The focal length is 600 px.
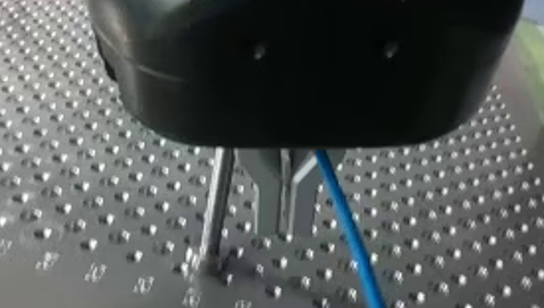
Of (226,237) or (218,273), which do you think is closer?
(218,273)

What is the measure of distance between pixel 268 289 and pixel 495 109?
30.1 cm

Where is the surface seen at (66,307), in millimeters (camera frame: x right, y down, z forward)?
(-75, 56, 213)

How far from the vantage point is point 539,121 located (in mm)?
469

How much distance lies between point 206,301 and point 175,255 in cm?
3.0

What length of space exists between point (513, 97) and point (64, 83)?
1.152 ft

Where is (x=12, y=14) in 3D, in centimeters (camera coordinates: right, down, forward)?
(-20.2, -10.8, 46.8)

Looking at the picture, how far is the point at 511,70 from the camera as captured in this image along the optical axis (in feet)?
1.879

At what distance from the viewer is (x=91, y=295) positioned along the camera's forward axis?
8.70 inches

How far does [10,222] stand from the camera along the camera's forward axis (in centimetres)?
25.0

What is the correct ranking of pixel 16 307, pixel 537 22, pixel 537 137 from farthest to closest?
pixel 537 22
pixel 537 137
pixel 16 307

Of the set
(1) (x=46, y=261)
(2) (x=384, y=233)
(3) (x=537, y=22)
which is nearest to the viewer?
(1) (x=46, y=261)

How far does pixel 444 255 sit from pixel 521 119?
220mm

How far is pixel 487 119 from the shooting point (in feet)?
1.497

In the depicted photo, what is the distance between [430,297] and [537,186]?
0.491 ft

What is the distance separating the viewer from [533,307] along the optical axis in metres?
0.268

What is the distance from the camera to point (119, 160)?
31.1 centimetres

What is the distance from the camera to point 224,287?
0.240 metres

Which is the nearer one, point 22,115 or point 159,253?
point 159,253

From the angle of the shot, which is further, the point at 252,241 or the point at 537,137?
the point at 537,137

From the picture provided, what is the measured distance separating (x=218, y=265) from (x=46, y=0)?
358 mm

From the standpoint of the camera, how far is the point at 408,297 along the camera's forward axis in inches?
10.20

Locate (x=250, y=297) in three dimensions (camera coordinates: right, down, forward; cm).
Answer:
(-0.9, 5.7, 23.7)
